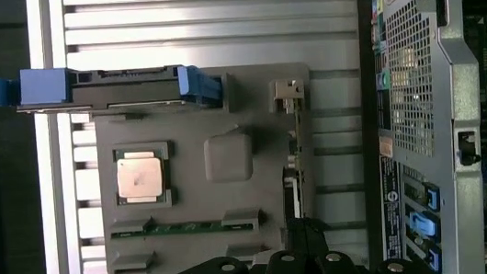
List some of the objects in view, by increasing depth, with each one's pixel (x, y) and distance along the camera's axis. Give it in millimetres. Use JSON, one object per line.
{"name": "CPU processor", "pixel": [141, 172], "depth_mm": 349}
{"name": "green RAM module", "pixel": [189, 227], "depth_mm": 351}

